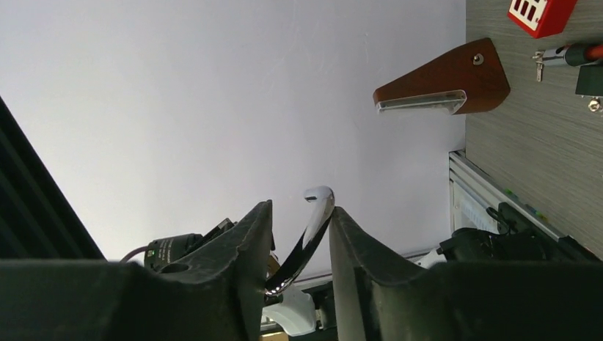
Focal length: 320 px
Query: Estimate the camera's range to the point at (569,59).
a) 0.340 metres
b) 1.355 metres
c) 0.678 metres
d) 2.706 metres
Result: a
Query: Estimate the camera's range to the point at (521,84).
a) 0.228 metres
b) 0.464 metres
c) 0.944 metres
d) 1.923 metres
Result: b
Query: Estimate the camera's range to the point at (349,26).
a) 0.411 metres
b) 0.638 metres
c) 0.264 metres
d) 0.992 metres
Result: b
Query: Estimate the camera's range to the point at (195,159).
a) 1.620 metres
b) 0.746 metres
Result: b
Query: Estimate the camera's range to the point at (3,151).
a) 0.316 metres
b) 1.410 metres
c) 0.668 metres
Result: c
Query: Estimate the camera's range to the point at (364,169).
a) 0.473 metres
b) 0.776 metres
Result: b
